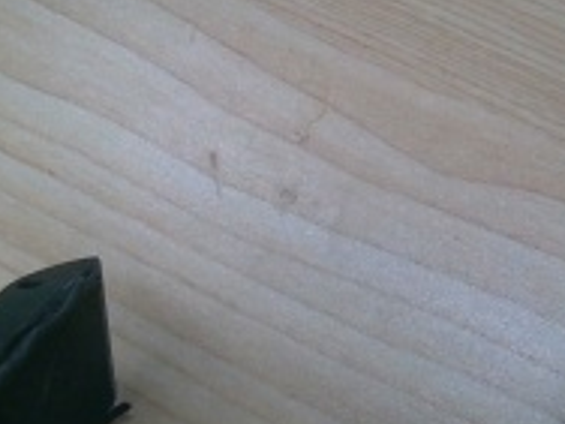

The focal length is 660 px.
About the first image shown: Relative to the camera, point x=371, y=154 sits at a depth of 12.1 cm.
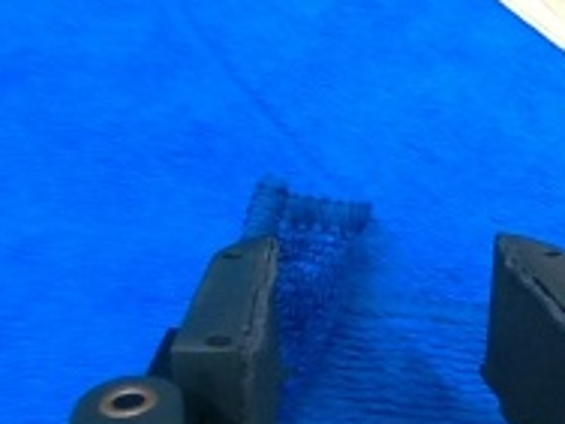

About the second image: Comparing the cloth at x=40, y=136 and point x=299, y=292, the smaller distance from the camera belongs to point x=299, y=292.
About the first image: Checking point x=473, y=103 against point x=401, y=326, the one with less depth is point x=401, y=326.
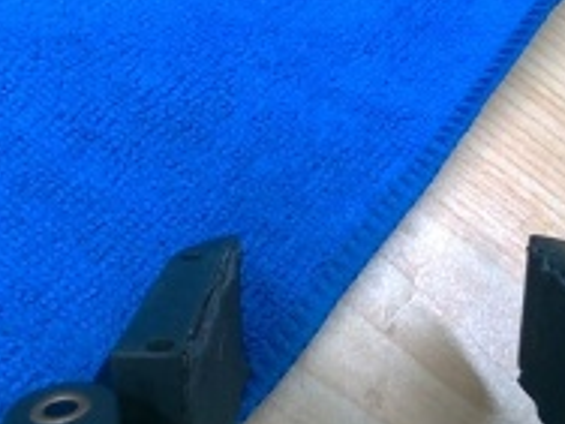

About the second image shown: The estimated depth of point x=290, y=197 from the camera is 12.9 cm.
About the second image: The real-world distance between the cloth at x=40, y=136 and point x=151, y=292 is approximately 5.6 cm.
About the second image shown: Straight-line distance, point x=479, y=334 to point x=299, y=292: 3.3 cm.
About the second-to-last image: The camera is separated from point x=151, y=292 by 11.4 cm.
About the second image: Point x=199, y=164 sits 14.8 cm from the camera.
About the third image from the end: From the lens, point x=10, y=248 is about 11.6 cm away.
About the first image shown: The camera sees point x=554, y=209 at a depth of 11.3 cm.
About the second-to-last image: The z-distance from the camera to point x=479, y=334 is 11.2 cm.
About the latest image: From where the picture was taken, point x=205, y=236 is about 10.2 cm away.
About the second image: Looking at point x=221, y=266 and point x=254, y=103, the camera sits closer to point x=221, y=266.
